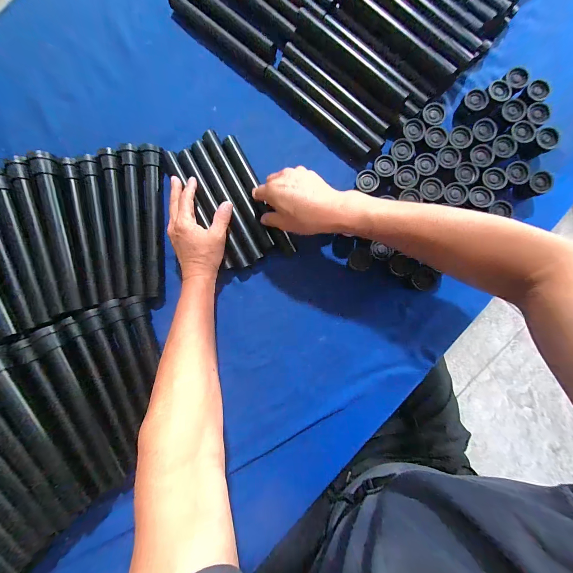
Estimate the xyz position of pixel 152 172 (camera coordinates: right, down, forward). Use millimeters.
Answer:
(-222, -188, 401)

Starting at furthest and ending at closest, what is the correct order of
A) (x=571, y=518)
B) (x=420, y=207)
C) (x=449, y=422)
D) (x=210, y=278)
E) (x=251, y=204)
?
1. (x=449, y=422)
2. (x=251, y=204)
3. (x=210, y=278)
4. (x=420, y=207)
5. (x=571, y=518)

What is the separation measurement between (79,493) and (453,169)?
2.356 ft

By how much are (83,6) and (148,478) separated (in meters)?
0.719

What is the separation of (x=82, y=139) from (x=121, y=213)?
195mm

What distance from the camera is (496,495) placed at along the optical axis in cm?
17.7

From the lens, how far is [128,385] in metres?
0.376

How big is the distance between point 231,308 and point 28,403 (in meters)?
0.301

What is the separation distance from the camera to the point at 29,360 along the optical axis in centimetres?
34.6

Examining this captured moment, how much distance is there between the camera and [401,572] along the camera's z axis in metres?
0.178

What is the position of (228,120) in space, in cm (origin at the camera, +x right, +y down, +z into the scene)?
(-11.1, -31.6, 46.0)

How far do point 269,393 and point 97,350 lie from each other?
0.283 metres

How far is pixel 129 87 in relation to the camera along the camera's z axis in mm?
444

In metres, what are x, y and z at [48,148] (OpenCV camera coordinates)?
(-0.436, -0.253, 0.444)

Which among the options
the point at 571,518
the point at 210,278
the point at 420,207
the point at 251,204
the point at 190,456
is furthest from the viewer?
the point at 251,204

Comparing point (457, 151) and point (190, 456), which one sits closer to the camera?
point (190, 456)

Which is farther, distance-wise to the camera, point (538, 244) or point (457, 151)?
point (457, 151)

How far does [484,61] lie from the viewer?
398mm

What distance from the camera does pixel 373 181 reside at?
0.374 meters

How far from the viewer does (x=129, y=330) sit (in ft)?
1.263

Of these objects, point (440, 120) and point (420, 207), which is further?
point (440, 120)

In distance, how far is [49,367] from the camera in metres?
0.349

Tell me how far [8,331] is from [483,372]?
143.8cm
